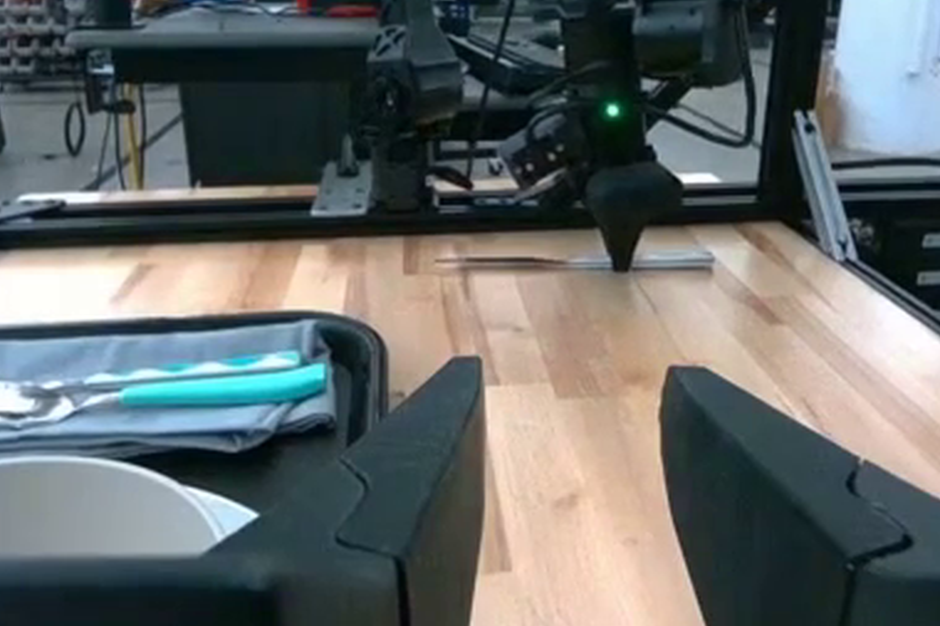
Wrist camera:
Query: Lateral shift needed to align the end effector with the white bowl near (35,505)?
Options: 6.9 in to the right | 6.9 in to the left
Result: 6.9 in to the left
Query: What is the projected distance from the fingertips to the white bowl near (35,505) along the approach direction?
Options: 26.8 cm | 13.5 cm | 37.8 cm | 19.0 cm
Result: 13.5 cm
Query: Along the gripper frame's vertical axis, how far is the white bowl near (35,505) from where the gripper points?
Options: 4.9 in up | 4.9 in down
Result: 4.9 in down
